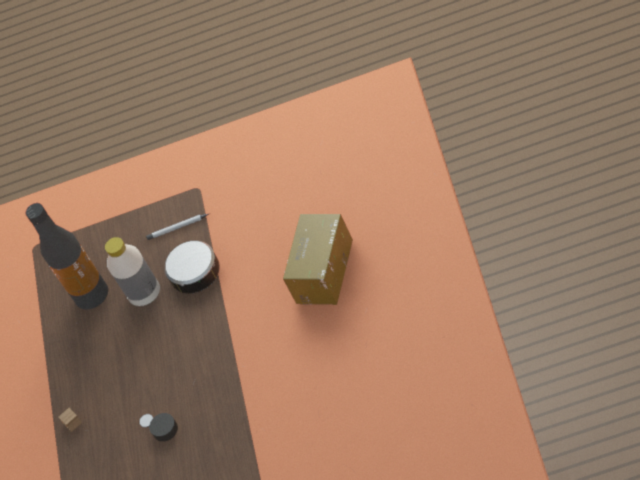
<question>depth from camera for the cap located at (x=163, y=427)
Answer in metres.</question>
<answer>2.85 meters.</answer>
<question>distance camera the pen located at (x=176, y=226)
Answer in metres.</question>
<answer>3.09 meters.</answer>
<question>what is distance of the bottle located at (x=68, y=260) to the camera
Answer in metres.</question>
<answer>2.95 meters.</answer>
